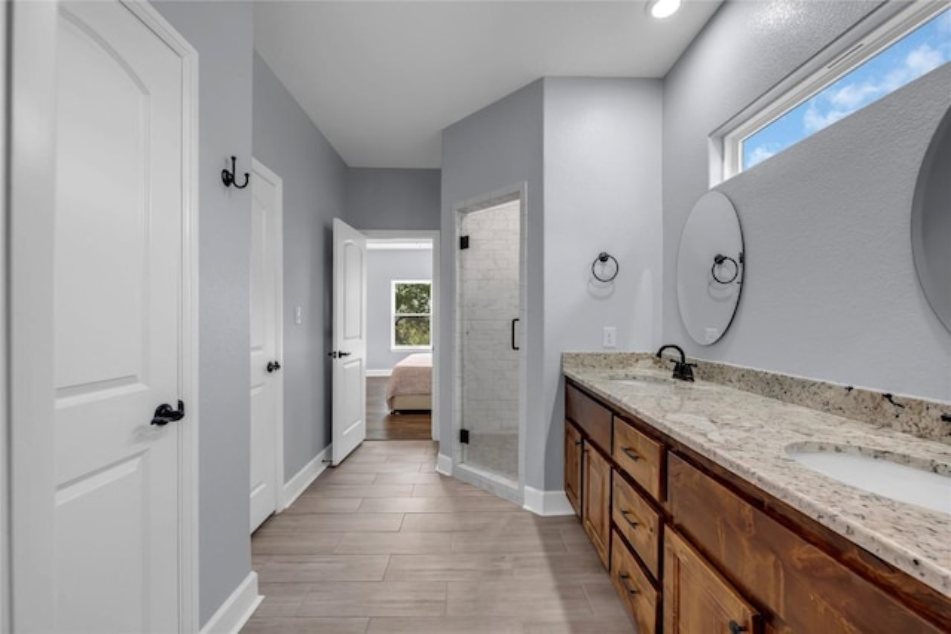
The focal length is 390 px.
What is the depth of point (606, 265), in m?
2.47
